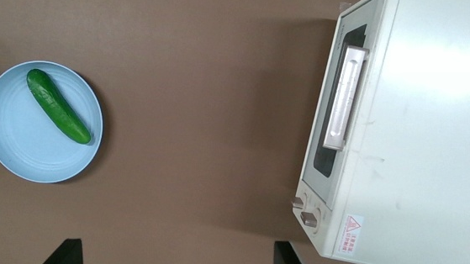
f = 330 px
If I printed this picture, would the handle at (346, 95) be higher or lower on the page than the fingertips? higher
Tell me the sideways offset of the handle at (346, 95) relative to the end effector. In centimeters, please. right 19.1 centimeters
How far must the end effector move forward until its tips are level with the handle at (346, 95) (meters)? 0.273 meters
